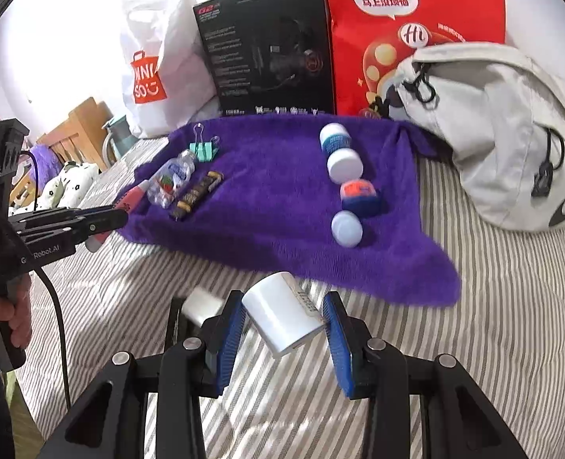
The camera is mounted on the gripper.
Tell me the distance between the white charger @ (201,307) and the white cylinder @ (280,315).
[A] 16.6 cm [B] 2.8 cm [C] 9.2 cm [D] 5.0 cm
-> [C] 9.2 cm
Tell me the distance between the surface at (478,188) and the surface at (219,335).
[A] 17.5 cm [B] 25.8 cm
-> [B] 25.8 cm
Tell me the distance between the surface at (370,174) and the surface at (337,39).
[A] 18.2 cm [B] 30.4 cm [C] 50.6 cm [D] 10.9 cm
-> [A] 18.2 cm
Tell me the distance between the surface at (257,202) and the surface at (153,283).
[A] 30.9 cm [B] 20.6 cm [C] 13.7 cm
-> [C] 13.7 cm
